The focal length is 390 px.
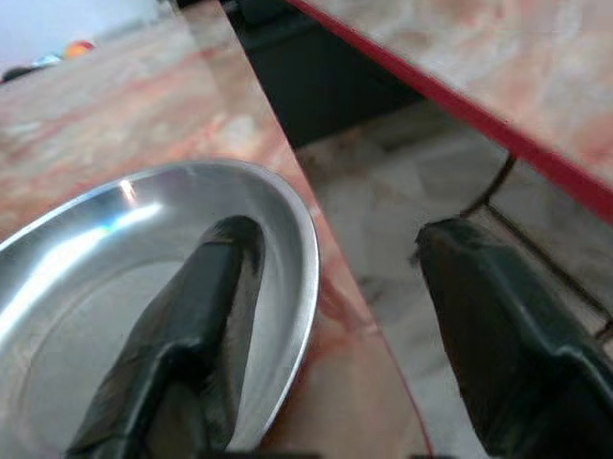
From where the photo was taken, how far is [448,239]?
0.281 ft

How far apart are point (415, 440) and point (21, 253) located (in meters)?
0.202

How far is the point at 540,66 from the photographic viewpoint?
8.52 inches

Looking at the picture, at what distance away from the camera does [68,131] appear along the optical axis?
1.447 ft

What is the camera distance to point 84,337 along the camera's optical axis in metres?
0.182

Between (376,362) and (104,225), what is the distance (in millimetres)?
165

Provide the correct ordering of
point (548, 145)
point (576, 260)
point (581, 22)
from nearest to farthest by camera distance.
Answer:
point (548, 145)
point (581, 22)
point (576, 260)

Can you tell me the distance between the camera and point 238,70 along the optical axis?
0.411 meters

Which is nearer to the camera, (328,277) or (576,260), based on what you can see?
(328,277)

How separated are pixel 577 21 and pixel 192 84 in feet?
1.149

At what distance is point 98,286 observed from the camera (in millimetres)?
202

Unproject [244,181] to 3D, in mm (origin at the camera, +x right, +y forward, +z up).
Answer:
(-30, 188, 22)

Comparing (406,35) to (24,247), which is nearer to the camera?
(24,247)

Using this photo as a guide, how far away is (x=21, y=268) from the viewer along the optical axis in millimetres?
194

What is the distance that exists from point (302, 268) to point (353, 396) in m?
0.047

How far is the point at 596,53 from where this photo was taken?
0.679 feet

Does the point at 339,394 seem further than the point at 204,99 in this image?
No

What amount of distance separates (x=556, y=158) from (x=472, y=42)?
14.3cm

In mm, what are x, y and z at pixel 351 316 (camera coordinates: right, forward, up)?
(17, 146, -35)

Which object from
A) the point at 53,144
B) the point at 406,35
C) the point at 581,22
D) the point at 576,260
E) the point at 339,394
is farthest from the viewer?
the point at 576,260

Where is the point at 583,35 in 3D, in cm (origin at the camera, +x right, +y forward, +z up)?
(16.4, 22.4, 11.3)

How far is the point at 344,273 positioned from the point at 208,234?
8.3 centimetres

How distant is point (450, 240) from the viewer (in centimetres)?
8.5
